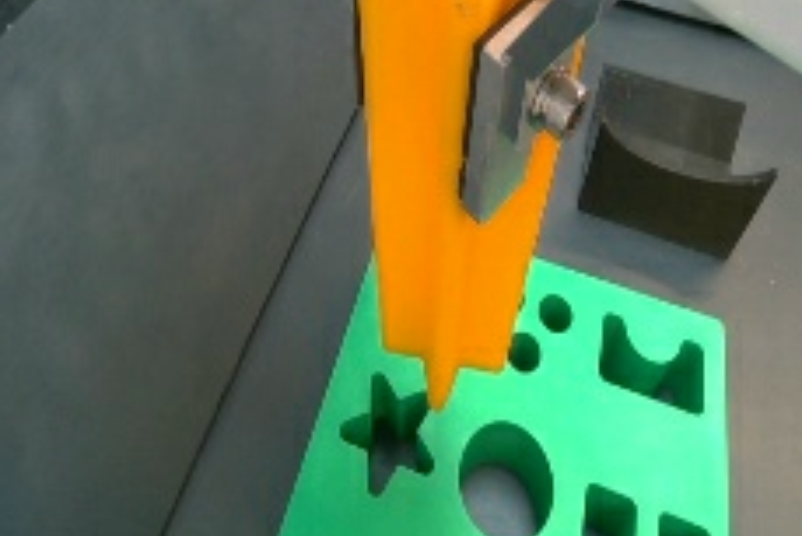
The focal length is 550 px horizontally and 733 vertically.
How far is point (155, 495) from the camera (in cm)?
33.9
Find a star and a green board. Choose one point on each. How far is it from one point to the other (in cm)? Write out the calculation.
Star: pixel (390, 436), depth ≈ 36.5 cm
Green board: pixel (607, 411), depth ≈ 32.3 cm
Gap in the image plane ≈ 13.1 cm
Depth gap = 36.5 - 32.3 = 4.2 cm
Total distance = √(gap in the image plane² + depth gap²) = √(13.1² + 4.2²) = 13.8 cm
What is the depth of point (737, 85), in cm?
52.5
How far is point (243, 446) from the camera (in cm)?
37.0
